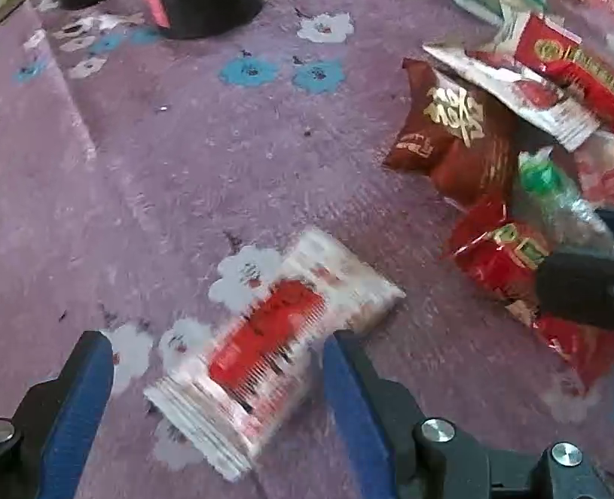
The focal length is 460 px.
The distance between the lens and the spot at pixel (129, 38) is 0.216 m.
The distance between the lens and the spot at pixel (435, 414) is 0.125 m.
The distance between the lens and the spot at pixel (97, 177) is 0.172 m.
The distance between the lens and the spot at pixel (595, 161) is 0.151 m.
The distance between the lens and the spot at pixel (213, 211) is 0.162 m.
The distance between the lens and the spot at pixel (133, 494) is 0.116 m.
